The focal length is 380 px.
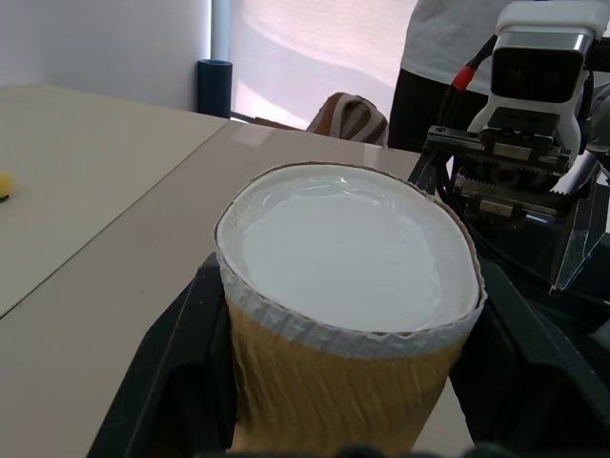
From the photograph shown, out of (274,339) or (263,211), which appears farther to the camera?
(263,211)

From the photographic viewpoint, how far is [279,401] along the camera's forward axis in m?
0.064

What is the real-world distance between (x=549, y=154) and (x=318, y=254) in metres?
0.190

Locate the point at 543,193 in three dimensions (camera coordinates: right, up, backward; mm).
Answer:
(135, 21, -211)

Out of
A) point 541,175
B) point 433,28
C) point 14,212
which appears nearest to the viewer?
point 541,175

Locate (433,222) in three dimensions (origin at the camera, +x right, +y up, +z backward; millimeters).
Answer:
(28, 2, -82)

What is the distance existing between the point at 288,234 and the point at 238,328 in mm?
22

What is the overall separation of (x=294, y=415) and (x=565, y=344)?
1.84 inches

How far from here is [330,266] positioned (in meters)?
0.071

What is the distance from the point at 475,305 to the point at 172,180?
0.460 m

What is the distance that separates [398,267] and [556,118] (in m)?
0.192

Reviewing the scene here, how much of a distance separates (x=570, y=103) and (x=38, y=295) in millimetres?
372

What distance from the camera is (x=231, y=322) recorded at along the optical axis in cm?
6.7

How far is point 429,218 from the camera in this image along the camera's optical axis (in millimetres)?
83

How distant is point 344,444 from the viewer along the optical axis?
0.063 metres

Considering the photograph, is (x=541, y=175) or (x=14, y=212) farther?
(x=14, y=212)

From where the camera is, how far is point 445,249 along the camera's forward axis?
0.250 feet

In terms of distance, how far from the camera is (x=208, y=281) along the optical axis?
76mm

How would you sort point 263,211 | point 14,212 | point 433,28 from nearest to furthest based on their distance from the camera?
1. point 263,211
2. point 14,212
3. point 433,28

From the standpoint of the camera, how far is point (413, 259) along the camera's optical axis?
2.95 inches

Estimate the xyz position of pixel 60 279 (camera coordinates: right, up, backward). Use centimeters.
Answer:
(-19.5, -3.9, -29.8)

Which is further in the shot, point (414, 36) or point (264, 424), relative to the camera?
point (414, 36)

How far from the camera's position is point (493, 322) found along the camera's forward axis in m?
0.067
